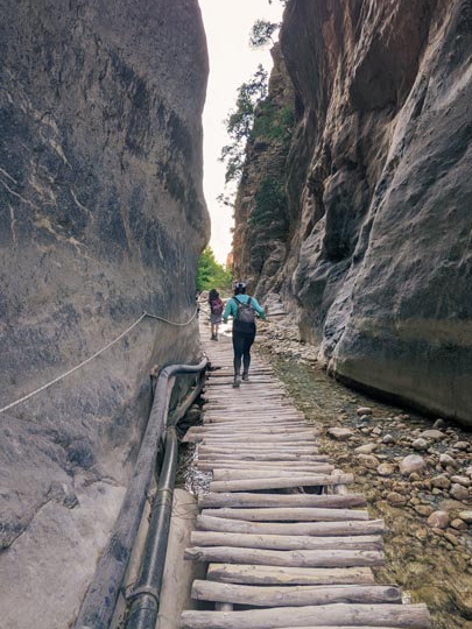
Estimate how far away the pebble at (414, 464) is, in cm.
374.2
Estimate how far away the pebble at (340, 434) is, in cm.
477.7
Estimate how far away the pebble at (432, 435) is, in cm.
425.4
